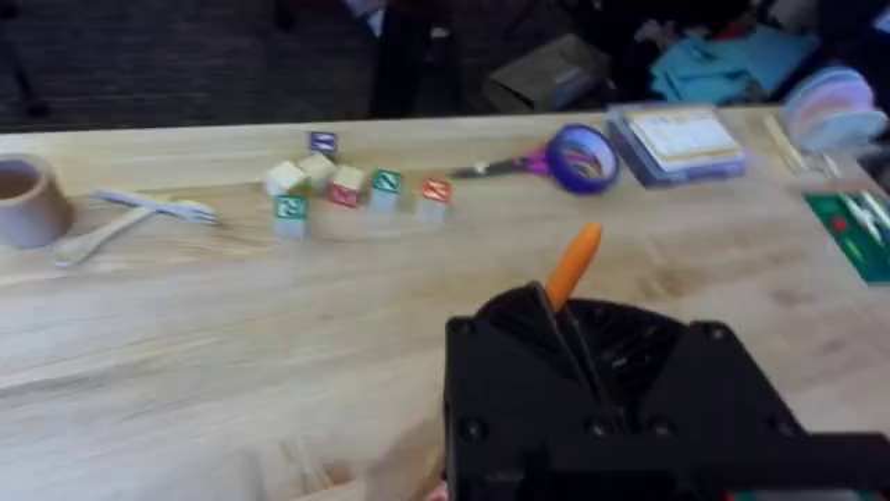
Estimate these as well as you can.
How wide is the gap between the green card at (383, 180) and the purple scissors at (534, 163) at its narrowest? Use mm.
78 mm
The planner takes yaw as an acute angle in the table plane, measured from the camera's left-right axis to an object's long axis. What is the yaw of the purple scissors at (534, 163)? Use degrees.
14°
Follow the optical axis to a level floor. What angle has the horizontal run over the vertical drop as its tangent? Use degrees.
35°
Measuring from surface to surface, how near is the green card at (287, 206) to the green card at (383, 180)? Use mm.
73 mm
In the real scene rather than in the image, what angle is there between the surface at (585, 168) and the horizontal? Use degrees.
13°
